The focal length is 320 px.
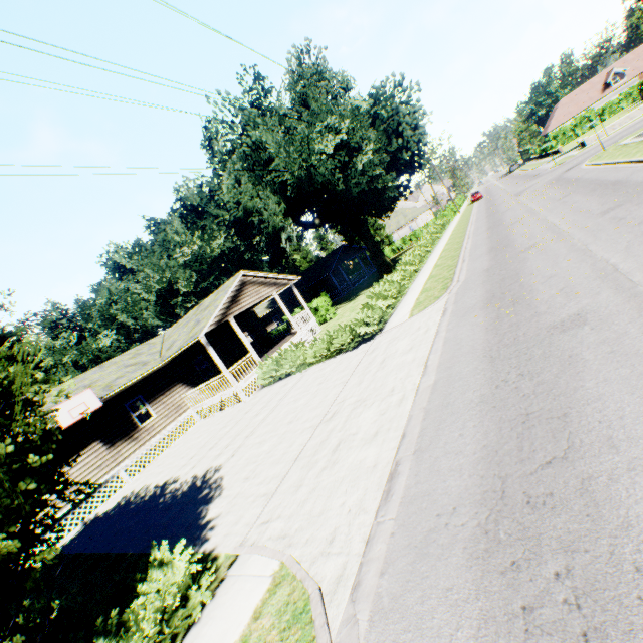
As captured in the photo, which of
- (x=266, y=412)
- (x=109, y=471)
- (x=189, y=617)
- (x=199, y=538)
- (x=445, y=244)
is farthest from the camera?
(x=445, y=244)

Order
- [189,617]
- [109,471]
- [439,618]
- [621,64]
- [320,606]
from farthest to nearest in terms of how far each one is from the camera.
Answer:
[621,64]
[109,471]
[189,617]
[320,606]
[439,618]

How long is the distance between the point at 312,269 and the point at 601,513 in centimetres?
4476

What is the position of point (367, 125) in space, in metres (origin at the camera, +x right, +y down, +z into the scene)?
(3.61, -15.52, 25.41)

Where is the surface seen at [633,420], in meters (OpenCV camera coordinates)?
(3.93, 1.25, 4.05)

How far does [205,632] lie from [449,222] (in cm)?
4986

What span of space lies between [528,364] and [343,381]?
658 centimetres

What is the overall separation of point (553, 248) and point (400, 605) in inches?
486

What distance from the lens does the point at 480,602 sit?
3254 mm

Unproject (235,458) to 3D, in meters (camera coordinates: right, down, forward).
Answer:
(-2.96, 4.72, 11.07)

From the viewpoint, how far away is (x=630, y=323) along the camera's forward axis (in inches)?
225

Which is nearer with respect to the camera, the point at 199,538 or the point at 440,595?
the point at 440,595

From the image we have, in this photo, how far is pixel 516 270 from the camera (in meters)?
11.7

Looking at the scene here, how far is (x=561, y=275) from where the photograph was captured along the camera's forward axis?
29.9 feet

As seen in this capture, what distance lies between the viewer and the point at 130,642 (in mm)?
4926

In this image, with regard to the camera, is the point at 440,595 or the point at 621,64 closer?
the point at 440,595

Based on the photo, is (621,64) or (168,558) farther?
(621,64)

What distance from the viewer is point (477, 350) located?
26.3 feet

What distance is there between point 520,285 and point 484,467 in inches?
294

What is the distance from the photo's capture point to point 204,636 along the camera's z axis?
4.79 metres

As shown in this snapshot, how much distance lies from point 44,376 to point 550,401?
8527 millimetres

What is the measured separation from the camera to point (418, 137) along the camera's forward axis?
28.0m

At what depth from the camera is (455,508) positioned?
4375mm
